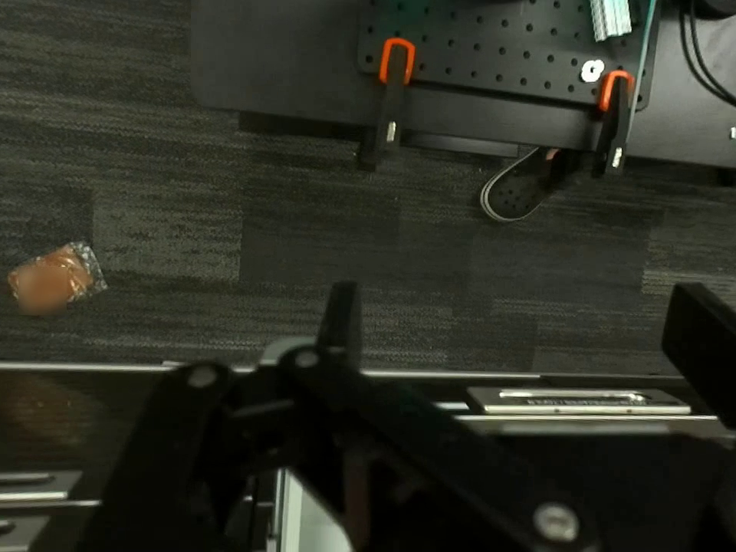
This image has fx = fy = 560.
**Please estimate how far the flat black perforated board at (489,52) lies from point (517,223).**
3.0 ft.

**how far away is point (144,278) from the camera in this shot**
4.3 ft.

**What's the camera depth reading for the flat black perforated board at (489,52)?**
1.8 ft.

